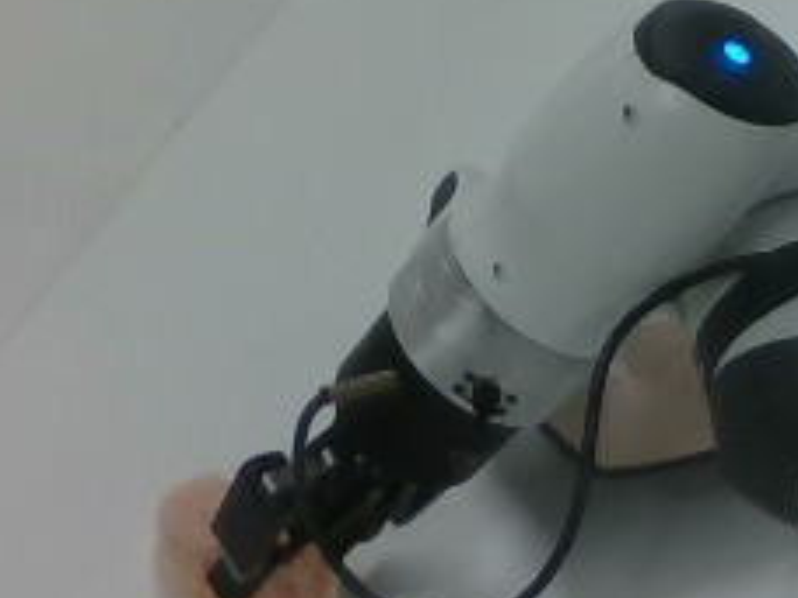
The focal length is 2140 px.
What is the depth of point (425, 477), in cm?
87.2
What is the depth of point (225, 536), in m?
0.905
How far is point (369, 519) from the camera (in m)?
0.951
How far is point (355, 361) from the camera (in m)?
0.878
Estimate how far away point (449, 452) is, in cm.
86.2
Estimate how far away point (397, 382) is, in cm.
86.3
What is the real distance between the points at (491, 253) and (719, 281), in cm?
8.9
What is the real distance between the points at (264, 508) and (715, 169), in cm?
24.2
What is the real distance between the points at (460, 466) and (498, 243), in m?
0.113
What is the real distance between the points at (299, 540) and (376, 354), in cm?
9.9
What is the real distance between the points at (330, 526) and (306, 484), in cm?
3.1
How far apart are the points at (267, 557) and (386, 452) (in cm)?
8.7
